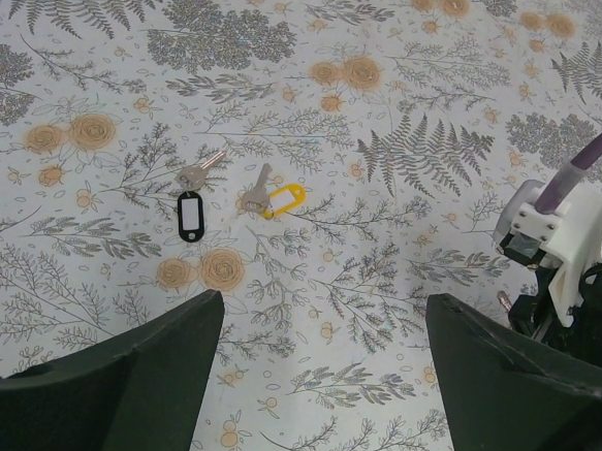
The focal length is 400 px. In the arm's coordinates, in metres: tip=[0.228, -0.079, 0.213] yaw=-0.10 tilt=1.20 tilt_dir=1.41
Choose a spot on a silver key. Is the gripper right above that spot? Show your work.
Silver key: at (255, 200)
Where the gripper would land: (286, 348)
Error right in the picture ≈ -0.034 m
Error up in the picture ≈ 0.133 m
Picture right, in the arm's axes = (cos(yaw), sin(yaw)) = (cos(-0.10), sin(-0.10)) = (0.995, -0.100)
Picture up, in the arm's axes = (-sin(yaw), cos(yaw)) = (0.100, 0.995)
Move = error right × picture right + error up × picture up = -0.034 × (0.995, -0.100) + 0.133 × (0.100, 0.995) = (-0.021, 0.136) m
New position = tip + move = (0.228, -0.079) + (-0.021, 0.136) = (0.207, 0.057) m
Length of the move = √((-0.021)² + 0.136²) = 0.138 m
Lined up (within 0.02 m)? 0.138 ≥ 0.02, so no
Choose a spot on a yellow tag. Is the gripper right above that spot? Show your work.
Yellow tag: at (287, 197)
Where the gripper would land: (286, 348)
Error right in the picture ≈ -0.005 m
Error up in the picture ≈ 0.140 m
Picture right, in the arm's axes = (cos(yaw), sin(yaw)) = (cos(-0.10), sin(-0.10)) = (0.995, -0.100)
Picture up, in the arm's axes = (-sin(yaw), cos(yaw)) = (0.100, 0.995)
Move = error right × picture right + error up × picture up = -0.005 × (0.995, -0.100) + 0.140 × (0.100, 0.995) = (0.009, 0.140) m
New position = tip + move = (0.228, -0.079) + (0.009, 0.140) = (0.237, 0.061) m
Length of the move = √(0.009² + 0.140²) = 0.140 m
Lined up (within 0.02 m)? 0.140 ≥ 0.02, so no
